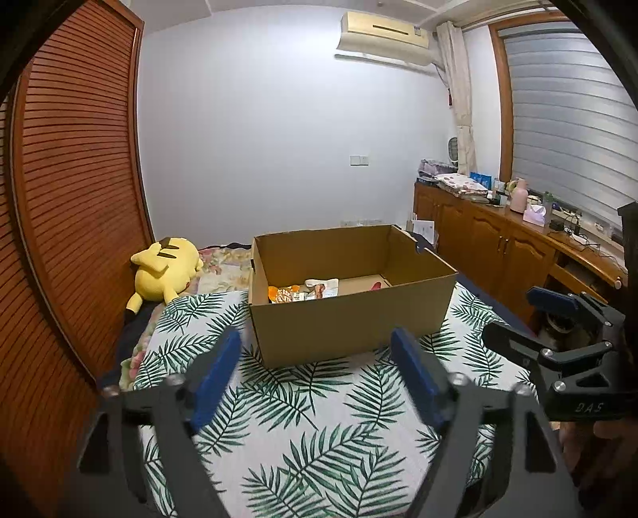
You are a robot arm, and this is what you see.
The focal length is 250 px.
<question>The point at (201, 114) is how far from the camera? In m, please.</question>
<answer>1.550 meters</answer>
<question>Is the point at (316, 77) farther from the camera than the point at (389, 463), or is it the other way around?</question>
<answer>the point at (316, 77)</answer>
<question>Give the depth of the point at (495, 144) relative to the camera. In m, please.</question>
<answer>1.449 meters</answer>
